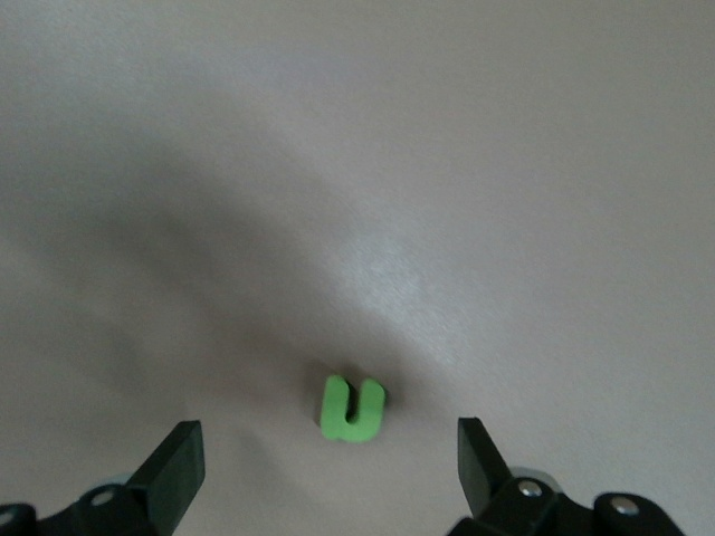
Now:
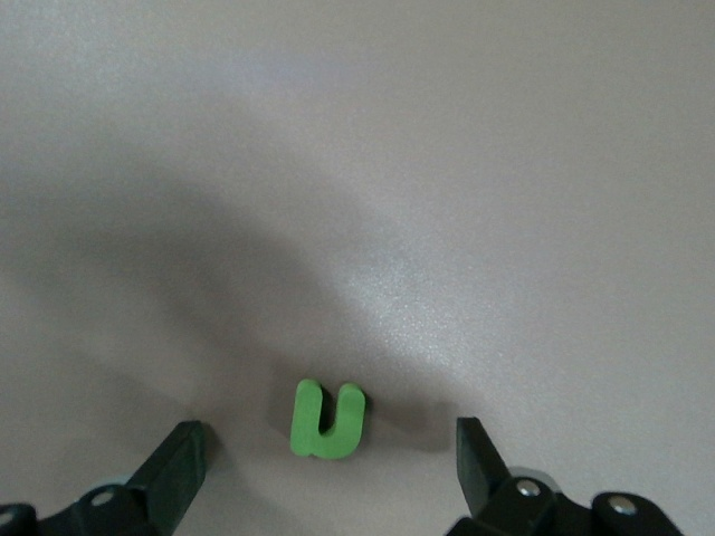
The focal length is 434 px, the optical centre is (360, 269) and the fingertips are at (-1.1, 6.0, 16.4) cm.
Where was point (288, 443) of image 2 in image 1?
[318, 429]
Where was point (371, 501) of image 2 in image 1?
[387, 476]
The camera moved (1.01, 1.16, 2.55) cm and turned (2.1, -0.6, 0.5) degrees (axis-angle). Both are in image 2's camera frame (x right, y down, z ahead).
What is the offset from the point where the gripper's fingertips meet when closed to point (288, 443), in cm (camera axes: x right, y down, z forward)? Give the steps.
Match in image 1: (318, 429)
Lens distortion: small
Corrected for the turn = (318, 429) rotated by (-2.1, 0.6, -0.5) degrees = (323, 448)
Disparity in x = 323 - 288 = 35 px
Pixels from centre = 323 - 360 = -37 px
Depth = (focal length * move right - pixels from centre * move ahead) / disparity = (434 * 1.01 - (-37) * 2.55) / 35 = (438.34 - (-94.35)) / 35 = 532.69 / 35 = 15.2 cm
Right of the camera = (x - centre x) * depth / focal length = (288 - 360) * 15.2 / 434 = -2.5 cm
Down from the camera = (y - centre y) * depth / focal length = (443 - 269) * 15.2 / 434 = 6.1 cm
From the fingertips = (right, down, depth) - fingertips = (-2.5, 6.1, 15.2) - (-1.1, 6.0, 16.4) = (-1.4, 0.1, -1.2) cm
Between the fingers? yes
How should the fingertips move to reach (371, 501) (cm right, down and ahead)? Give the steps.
Match in image 1: (387, 476)
Lens distortion: small
Corrected for the turn = (387, 476) rotated by (-2.1, 0.6, -0.5) degrees = (394, 496)
Disparity in x = 394 - 371 = 23 px
Pixels from centre = 394 - 360 = 34 px
Depth = (focal length * move right - pixels from centre * move ahead) / disparity = (434 * 1.01 - 34 * 2.55) / 23 = (438.34 - 86.7) / 23 = 351.64 / 23 = 15.3 cm
Right of the camera = (x - centre x) * depth / focal length = (371 - 360) * 15.3 / 434 = 0.4 cm
Down from the camera = (y - centre y) * depth / focal length = (501 - 269) * 15.3 / 434 = 8.2 cm
From the fingertips = (right, down, depth) - fingertips = (0.4, 8.2, 15.3) - (-1.1, 6.0, 16.4) = (1.5, 2.2, -1.1) cm
Between the fingers? no
